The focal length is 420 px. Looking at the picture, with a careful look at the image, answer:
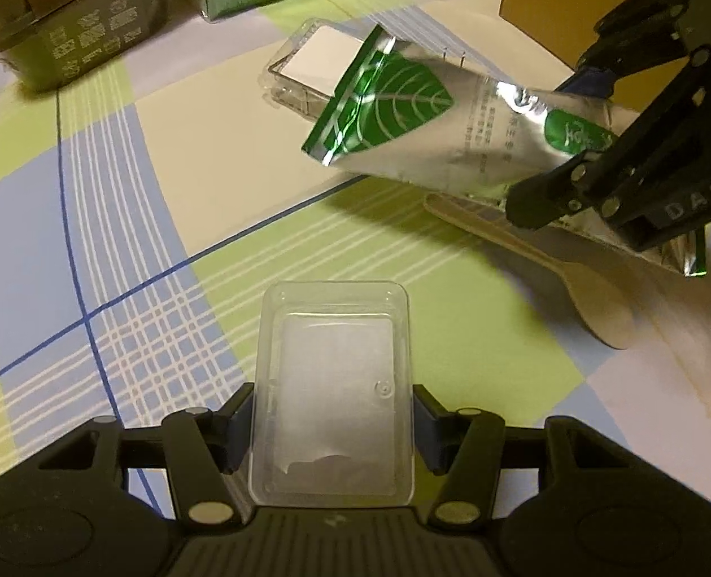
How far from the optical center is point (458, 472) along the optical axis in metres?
0.073

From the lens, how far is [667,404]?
184 millimetres

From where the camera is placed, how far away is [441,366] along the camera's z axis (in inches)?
7.60

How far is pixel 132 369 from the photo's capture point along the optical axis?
18.4 cm

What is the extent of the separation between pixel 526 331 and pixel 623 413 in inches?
2.84

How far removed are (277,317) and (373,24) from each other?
29.8cm

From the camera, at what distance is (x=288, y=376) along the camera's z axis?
13.6 cm

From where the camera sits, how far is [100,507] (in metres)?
0.053

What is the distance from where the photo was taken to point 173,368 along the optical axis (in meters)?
0.186

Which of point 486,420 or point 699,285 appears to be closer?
point 486,420

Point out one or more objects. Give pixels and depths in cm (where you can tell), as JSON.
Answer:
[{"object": "clear plastic box", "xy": [332, 389]}, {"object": "checked tablecloth", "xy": [128, 213], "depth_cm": 22.2}, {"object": "wooden spoon", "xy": [562, 265], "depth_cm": 21.2}, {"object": "pouch", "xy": [432, 123], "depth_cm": 16.5}]

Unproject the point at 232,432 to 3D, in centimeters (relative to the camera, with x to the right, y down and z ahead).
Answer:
(-3.2, 3.8, 10.4)

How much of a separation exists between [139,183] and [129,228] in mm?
34

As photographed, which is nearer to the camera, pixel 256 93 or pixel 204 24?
pixel 256 93

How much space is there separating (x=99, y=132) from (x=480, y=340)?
0.286 meters

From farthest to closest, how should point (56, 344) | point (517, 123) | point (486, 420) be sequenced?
point (56, 344) → point (517, 123) → point (486, 420)

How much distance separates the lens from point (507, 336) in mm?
200

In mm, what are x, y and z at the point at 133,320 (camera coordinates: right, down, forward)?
(-112, 16, 195)
